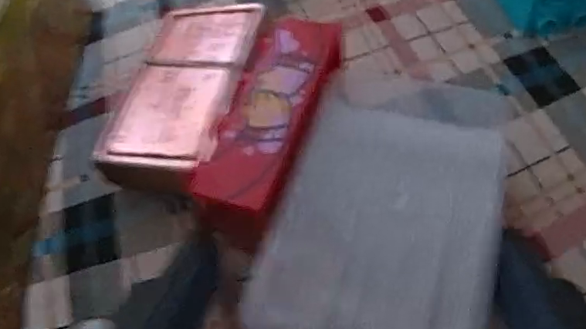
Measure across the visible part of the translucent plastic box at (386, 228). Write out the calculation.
Actual size ~ 5.2 cm
Edges: (278, 207), (499, 251)
Size in pixels = sqrt((499 - 278)**2 + (251 - 207)**2) = 225 px
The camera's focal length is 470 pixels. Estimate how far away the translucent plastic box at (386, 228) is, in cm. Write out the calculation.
Distance = focal length * actual size / size in pixels = 470 * 5.2 / 225 = 10.9 cm
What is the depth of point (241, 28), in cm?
15.9
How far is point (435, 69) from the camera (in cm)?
16.6
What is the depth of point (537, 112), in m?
0.152
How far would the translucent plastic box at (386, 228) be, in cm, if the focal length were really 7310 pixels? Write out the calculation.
Distance = focal length * actual size / size in pixels = 7310 * 5.2 / 225 = 168.9 cm
